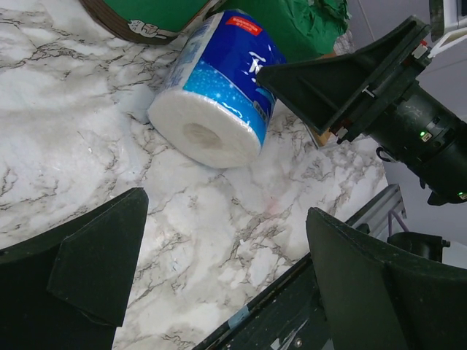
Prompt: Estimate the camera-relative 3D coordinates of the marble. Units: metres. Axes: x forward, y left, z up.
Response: 0.337, 0.013, -0.063

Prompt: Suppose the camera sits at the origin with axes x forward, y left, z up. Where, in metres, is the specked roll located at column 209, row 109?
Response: 0.229, 0.021, 0.055

